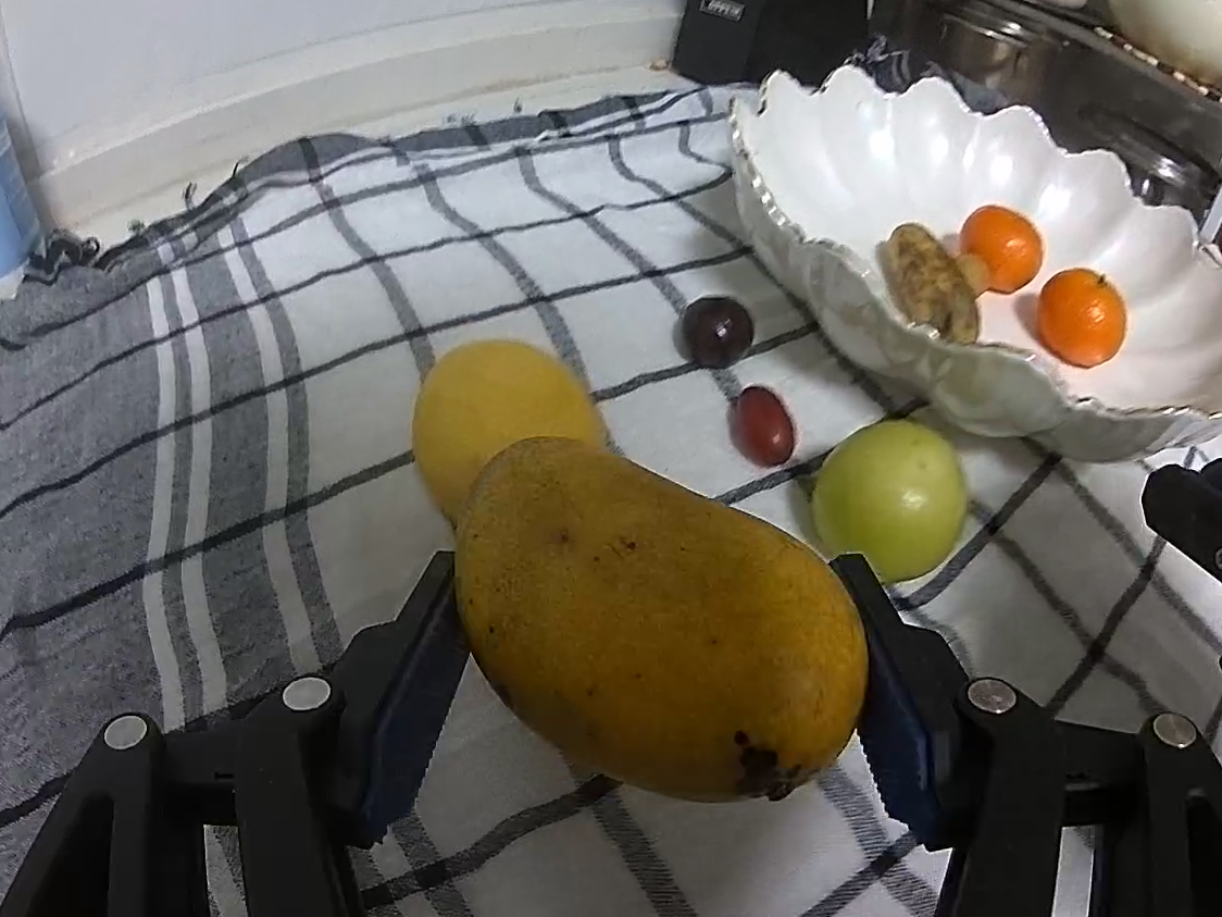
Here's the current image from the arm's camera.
After a horizontal flip of the picture, would the dark round fruit seen at [719, 329] sit further to the right or left than the round yellow fruit seen at [489, 397]? -> Left
On a slide of this picture viewed from its printed side, which way from the dark round fruit seen at [719, 329] is the round yellow fruit seen at [489, 397], right or left? -> Left
